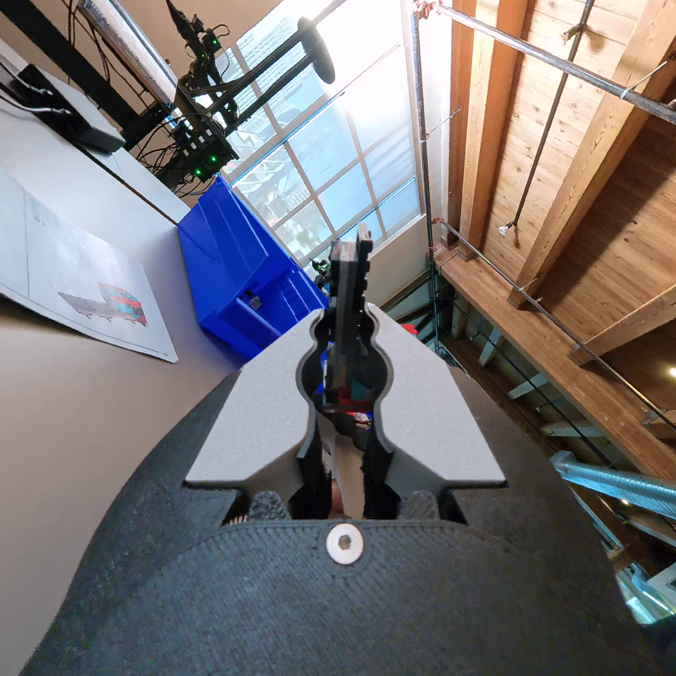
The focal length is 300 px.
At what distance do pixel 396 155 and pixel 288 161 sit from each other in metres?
1.434

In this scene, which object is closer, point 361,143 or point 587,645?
point 587,645

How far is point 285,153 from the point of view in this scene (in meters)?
2.988

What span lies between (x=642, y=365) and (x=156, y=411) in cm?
517.6

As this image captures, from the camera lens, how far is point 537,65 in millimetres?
2555

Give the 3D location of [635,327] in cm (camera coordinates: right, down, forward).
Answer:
(306.2, -10.4, 304.5)

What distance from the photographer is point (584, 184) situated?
2.516 metres

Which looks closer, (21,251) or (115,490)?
(115,490)

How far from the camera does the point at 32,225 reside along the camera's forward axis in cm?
20.2

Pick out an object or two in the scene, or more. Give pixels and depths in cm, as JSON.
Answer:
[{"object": "blue parts bin", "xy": [237, 276], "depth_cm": 31.6}]

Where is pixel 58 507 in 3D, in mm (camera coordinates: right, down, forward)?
(-108, 66, 119)

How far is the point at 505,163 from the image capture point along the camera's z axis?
11.732 ft

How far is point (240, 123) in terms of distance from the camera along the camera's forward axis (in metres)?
2.234

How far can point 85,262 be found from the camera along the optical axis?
9.05 inches

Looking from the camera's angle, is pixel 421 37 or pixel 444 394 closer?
pixel 444 394

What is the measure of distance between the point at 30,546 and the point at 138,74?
1476 millimetres

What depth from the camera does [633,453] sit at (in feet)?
12.456

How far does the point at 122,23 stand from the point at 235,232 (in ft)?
4.069
